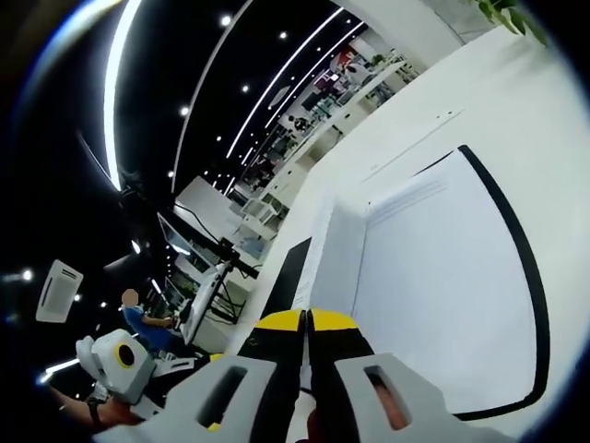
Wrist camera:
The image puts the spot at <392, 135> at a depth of 45.2 cm.
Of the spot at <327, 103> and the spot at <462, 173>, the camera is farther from the spot at <327, 103>.
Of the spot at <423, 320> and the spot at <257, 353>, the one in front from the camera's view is the spot at <257, 353>.
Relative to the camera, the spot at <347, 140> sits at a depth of 84.8 cm.
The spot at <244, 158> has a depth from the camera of 539.7 cm.
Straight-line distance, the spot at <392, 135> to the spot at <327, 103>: 525.3 cm.
